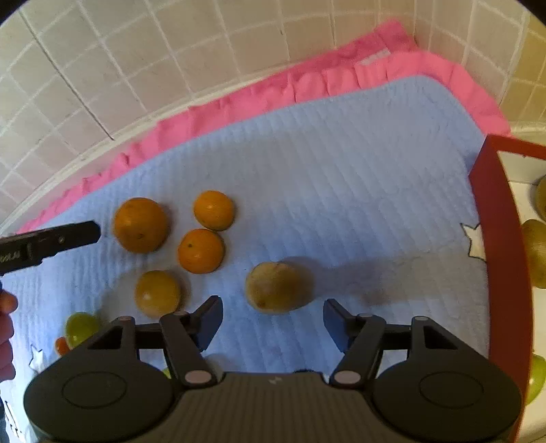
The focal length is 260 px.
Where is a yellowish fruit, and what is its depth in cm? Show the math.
Position in the image: (274, 287)
Edge pixels: (279, 261), (279, 313)
Size in pixels = 313 - 261 = 52 px
Physical size ≈ 4.1 cm
Depth = focal length × physical size / size in pixels = 260 × 4.1 / 52 = 20.5 cm
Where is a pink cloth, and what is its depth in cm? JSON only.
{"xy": [239, 102], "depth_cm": 32.0}
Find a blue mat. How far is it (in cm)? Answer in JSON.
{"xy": [341, 163], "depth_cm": 25.8}
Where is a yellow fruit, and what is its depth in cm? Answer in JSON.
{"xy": [158, 293], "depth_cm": 20.4}
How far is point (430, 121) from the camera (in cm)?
25.5
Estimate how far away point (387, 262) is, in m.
0.209
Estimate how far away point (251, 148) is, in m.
0.288
